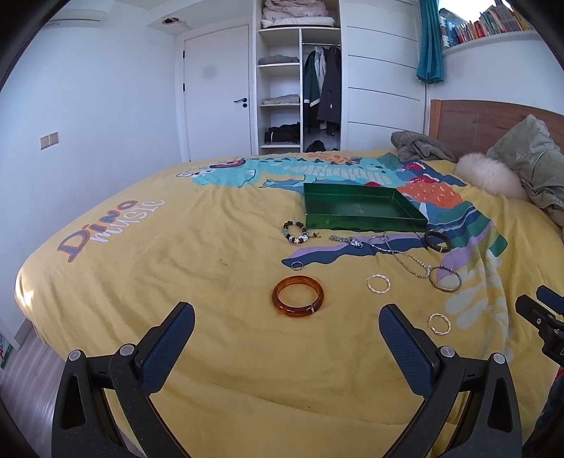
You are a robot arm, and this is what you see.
the depth at pixel (301,98)? In meters, please.
1.53

If you measured from the camera, would pixel (301,249) or pixel (308,338) be closer?
pixel (308,338)

how much behind pixel (426,124) is pixel (198,144)
In meters, please.
0.96

Depth estimate for pixel (207,89), please. In meters, please.
1.93

Estimate the distance that separates pixel (308,338) and pixel (301,98). In meters, please.
1.83

Quick check: how far is pixel (426,124) from pixel (207,89)? In meters, please.
2.29

